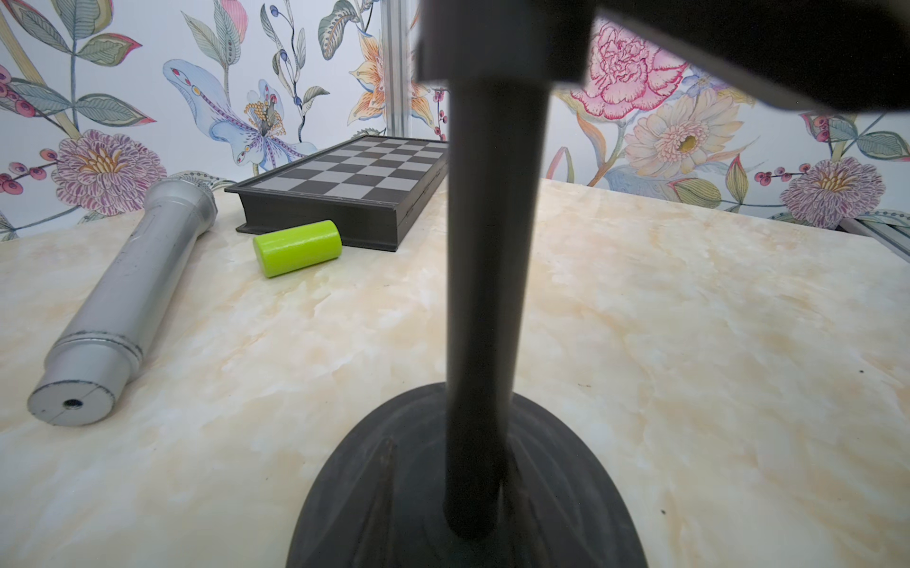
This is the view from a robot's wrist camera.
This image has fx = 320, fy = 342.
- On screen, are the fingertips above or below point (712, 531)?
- Above.
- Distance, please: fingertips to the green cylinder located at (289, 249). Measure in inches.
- 7.6 inches.
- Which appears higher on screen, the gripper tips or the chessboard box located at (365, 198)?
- The chessboard box located at (365, 198).
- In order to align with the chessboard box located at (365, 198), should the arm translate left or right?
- Left.
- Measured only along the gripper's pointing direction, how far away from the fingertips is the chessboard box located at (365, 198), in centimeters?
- 21.9 centimeters.
